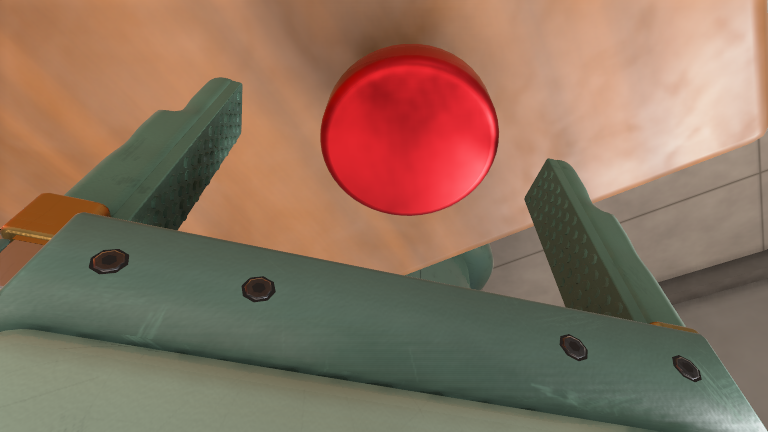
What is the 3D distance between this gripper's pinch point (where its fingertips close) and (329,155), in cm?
2.8

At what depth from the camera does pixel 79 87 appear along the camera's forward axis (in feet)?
0.706

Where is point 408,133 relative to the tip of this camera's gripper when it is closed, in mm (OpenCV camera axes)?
(5, -5, 3)

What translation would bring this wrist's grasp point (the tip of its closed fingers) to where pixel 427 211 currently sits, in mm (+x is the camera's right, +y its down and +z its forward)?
(15, 24, 27)

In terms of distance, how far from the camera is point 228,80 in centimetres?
13.4

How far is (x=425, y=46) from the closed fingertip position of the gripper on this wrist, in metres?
0.037

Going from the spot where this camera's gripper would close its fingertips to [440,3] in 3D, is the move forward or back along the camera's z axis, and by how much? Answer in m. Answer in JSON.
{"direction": "forward", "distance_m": 0.034}

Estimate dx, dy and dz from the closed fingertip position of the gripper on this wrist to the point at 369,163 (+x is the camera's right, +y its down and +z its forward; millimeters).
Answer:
(-10, 5, 12)

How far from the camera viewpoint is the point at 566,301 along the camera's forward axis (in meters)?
0.120

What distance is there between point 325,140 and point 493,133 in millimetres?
64

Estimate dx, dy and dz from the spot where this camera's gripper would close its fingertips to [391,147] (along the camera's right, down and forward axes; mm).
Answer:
(-1, 0, 7)

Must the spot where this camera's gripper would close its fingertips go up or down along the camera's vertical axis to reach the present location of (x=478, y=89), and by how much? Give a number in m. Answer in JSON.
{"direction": "up", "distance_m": 0.018}

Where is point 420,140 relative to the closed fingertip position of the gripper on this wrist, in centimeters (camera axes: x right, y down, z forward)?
(1.0, -0.3, 0.5)

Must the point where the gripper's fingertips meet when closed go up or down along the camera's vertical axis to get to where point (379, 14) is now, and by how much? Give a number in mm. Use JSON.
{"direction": "up", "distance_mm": 67}

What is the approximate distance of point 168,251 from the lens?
0.061m

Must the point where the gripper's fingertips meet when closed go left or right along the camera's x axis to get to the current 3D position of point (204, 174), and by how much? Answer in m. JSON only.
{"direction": "left", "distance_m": 0.056}

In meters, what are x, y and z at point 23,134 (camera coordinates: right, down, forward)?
(-0.207, -0.047, 0.234)

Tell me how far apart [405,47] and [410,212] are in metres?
0.067

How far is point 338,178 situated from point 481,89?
0.214ft

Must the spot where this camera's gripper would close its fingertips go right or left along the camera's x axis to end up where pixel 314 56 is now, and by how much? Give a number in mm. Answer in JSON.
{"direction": "left", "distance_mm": 38}
